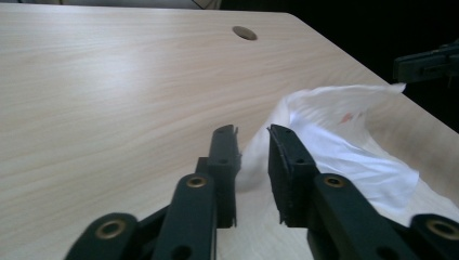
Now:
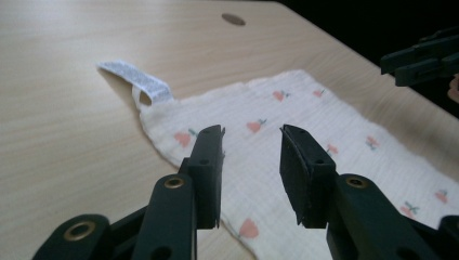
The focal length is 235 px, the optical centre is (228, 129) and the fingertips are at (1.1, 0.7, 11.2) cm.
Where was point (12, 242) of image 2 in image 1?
out of view
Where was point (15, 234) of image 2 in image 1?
out of view
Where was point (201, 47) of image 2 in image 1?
[211, 66]
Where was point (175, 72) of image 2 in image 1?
[184, 96]
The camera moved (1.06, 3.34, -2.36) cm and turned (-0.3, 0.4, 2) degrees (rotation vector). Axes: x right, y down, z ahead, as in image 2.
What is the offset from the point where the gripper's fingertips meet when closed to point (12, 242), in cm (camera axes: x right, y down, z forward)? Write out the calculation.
Match in image 1: out of view, so can't triangulate
Depth by eye ≈ 12.9 cm
Right of the camera = (x - centre x) * depth / focal length = (12 - 228) * 12.9 / 235 = -11.9 cm
Down from the camera = (y - centre y) * depth / focal length = (242 - 129) * 12.9 / 235 = 6.2 cm
From the fingertips = (right, down, depth) - fingertips = (-11.9, 6.2, 12.9) - (1.1, 0.7, 11.2) = (-13.0, 5.5, 1.7) cm
Between the fingers? no
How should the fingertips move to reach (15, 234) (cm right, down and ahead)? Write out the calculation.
Match in image 1: out of view, so can't triangulate
Depth by eye ≈ 13.2 cm
Right of the camera = (x - centre x) * depth / focal length = (15 - 228) * 13.2 / 235 = -12.0 cm
Down from the camera = (y - centre y) * depth / focal length = (234 - 129) * 13.2 / 235 = 5.9 cm
From the fingertips = (right, down, depth) - fingertips = (-12.0, 5.9, 13.2) - (1.1, 0.7, 11.2) = (-13.1, 5.2, 2.0) cm
Between the fingers? no
